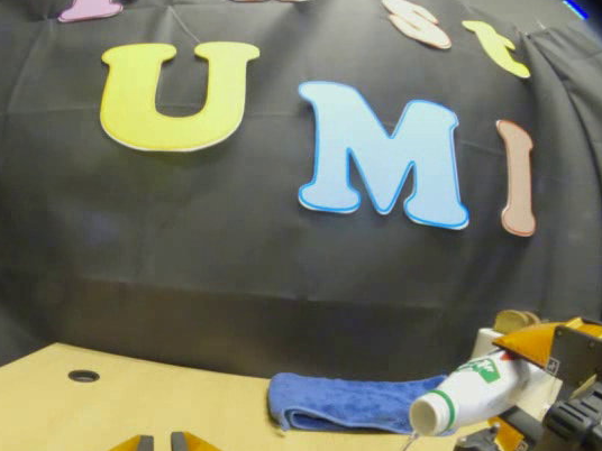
In terms of depth, which comes first from the camera: the spot at (89, 47) or the spot at (8, 72)? -> spot at (8, 72)
Between the spot at (245, 379) and the spot at (8, 72), how far is it (millimetres)? -> 996
distance camera the spot at (245, 379)
Use millimetres. -> 642
Do you think the spot at (98, 374) or the spot at (46, 74) is closer to the camera? -> spot at (98, 374)
Along the viewing direction, how far away is the spot at (153, 68) (millimetres)? -> 709
In this picture, how far from the camera is the spot at (288, 393) (millimetres)? -> 541
